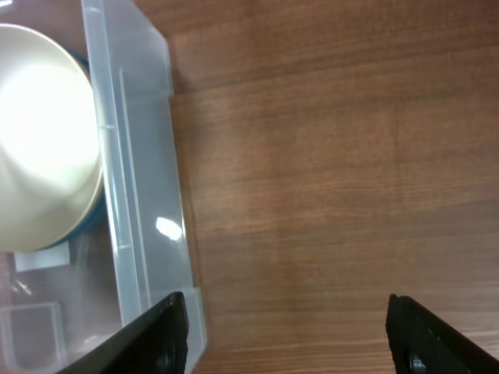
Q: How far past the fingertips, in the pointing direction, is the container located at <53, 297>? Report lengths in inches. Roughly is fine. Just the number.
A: 8
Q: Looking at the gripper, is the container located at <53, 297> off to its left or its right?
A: left
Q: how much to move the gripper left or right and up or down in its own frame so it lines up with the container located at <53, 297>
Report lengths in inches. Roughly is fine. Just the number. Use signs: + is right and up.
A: [-11, -8]
